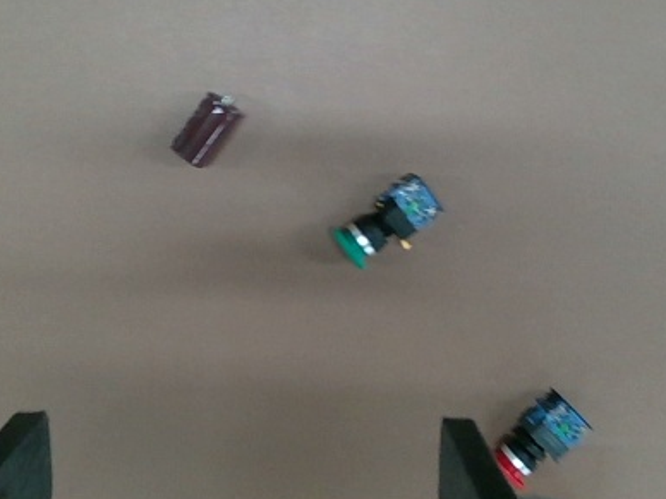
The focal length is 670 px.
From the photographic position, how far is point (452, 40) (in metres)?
0.491

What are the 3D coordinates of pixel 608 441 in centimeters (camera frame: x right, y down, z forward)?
(23.0, 16.0, 58.6)

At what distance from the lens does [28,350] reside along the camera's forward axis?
0.535 m

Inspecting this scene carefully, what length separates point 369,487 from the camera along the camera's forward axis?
23.01 inches

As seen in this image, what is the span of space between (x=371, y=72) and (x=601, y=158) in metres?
0.191

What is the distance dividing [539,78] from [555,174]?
7.6 centimetres

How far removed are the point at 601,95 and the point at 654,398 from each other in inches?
10.18

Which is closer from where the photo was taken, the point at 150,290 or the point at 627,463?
the point at 150,290

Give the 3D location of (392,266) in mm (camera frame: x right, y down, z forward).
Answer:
(46, 12, 534)

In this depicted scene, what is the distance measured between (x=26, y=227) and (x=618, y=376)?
495 mm

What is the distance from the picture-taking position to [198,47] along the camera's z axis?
48.0 cm

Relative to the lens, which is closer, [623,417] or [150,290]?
[150,290]

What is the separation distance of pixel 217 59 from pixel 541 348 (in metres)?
0.348

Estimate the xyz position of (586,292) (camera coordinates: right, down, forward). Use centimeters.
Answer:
(20.2, 3.3, 55.0)

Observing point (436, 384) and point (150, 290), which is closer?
point (150, 290)

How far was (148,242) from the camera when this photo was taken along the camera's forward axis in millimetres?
517

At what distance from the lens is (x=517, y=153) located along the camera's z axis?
1.694 feet

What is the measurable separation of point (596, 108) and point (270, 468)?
39.3 centimetres

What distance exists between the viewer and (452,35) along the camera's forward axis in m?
0.490

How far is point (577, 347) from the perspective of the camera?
562 millimetres

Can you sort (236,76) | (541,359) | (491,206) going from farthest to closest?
1. (541,359)
2. (491,206)
3. (236,76)

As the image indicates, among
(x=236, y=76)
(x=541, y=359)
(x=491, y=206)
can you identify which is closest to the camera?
(x=236, y=76)

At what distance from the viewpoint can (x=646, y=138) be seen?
1.704 feet
